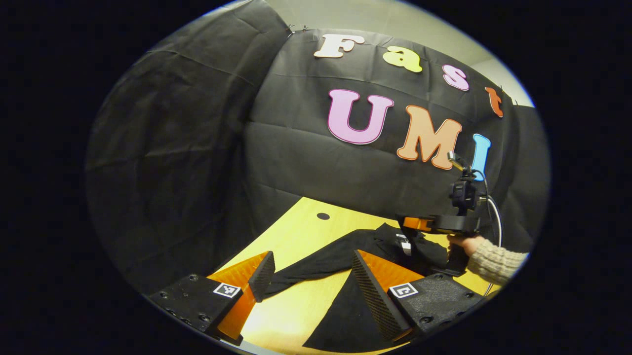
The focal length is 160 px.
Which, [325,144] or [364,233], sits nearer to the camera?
[364,233]

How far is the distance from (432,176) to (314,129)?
639 millimetres

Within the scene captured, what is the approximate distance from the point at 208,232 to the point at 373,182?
79.7 centimetres

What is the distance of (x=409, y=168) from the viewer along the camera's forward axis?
632mm

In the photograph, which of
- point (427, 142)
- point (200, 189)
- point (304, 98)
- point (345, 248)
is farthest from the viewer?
point (304, 98)

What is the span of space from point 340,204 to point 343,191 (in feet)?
0.259

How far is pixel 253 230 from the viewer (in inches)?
35.20

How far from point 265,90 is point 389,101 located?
653 millimetres

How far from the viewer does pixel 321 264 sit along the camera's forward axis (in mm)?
320

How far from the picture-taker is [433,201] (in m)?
0.626

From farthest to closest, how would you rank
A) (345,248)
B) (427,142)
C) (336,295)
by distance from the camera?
(427,142) > (345,248) > (336,295)

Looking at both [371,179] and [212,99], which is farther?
[371,179]

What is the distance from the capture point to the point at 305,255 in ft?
1.132

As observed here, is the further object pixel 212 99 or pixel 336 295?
pixel 212 99

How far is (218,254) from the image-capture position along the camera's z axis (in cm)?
59.2

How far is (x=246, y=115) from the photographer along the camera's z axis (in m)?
0.684

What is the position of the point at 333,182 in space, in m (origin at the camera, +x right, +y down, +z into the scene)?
(0.082, 0.017, 0.734)

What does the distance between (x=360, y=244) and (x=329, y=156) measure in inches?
18.03

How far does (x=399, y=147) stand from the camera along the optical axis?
628 millimetres

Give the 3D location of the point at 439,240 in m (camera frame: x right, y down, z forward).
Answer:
(0.559, 0.314, 0.485)

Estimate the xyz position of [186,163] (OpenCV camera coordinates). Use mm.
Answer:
(-430, -61, 386)

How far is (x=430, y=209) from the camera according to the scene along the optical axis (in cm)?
63.9

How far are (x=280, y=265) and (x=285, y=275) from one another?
3.5 cm
